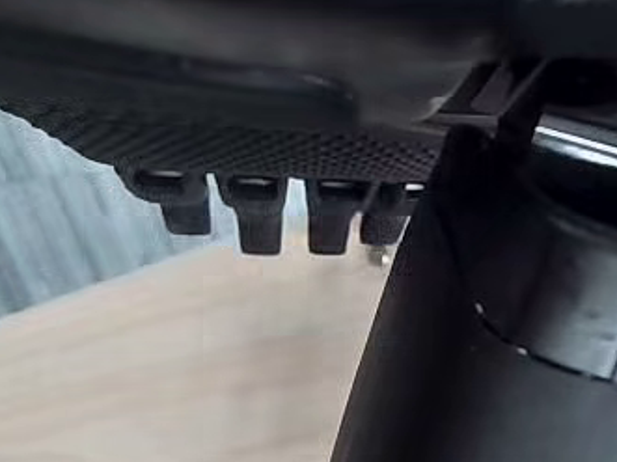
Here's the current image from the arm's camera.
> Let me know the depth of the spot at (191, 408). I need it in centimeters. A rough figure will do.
About 25 centimeters
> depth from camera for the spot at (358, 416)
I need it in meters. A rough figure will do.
About 0.06 meters
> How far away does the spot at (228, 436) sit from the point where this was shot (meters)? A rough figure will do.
About 0.24 meters
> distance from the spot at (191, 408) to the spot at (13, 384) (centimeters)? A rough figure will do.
About 12 centimeters
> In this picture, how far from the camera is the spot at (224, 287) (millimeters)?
About 246 millimeters
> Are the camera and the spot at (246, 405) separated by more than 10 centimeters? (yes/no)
Yes
